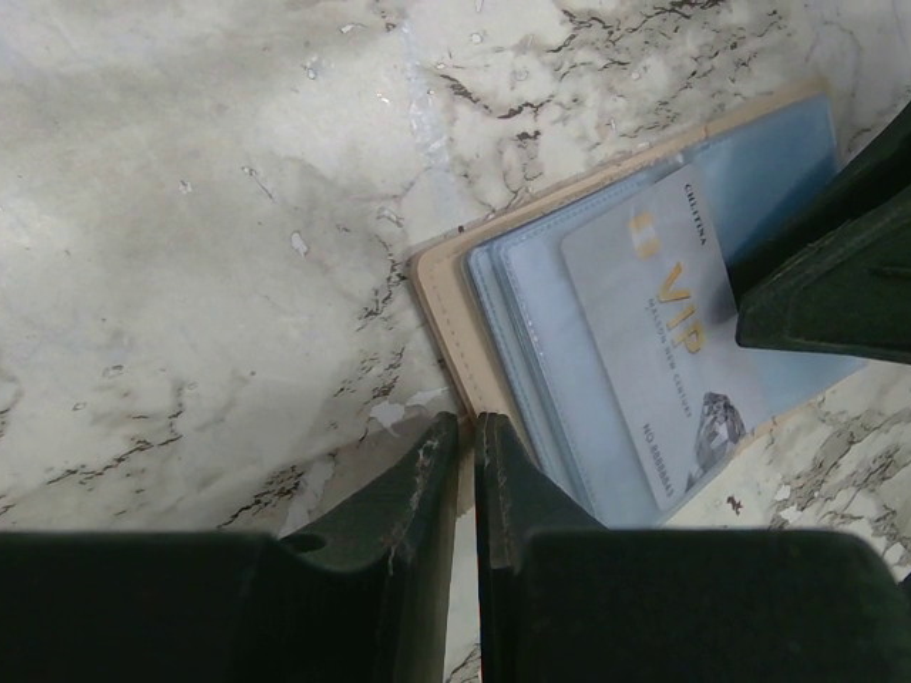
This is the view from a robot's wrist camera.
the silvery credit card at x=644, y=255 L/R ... Right.
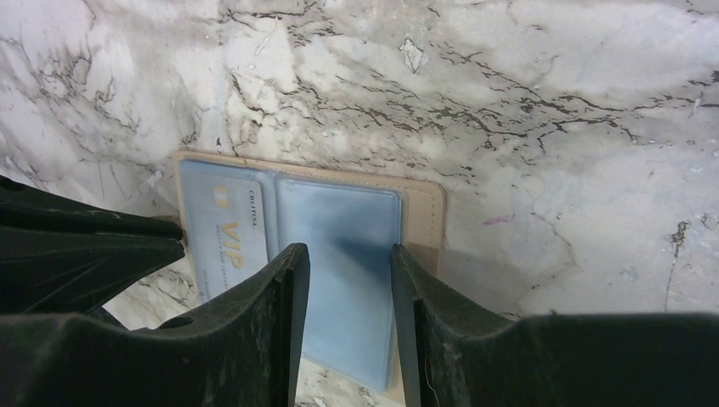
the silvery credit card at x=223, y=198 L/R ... Left.
